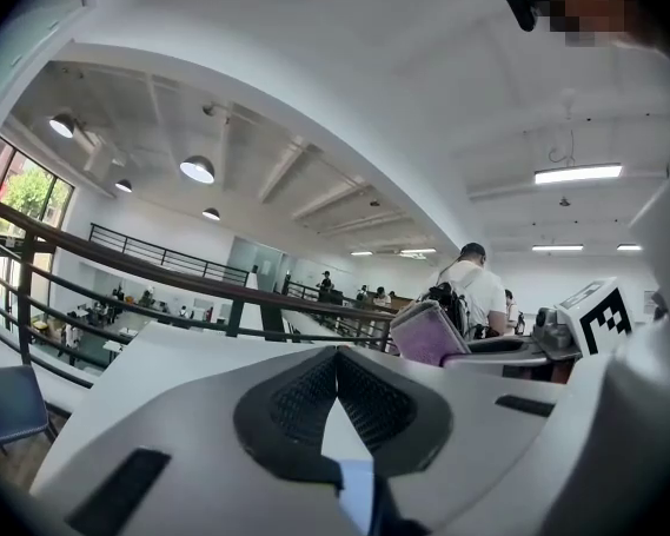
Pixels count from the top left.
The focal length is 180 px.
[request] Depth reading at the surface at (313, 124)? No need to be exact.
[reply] 1.0 m
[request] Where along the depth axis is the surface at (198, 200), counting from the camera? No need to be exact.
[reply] 4.5 m
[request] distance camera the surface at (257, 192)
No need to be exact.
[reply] 5.2 m
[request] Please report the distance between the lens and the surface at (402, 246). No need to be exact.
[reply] 5.5 m
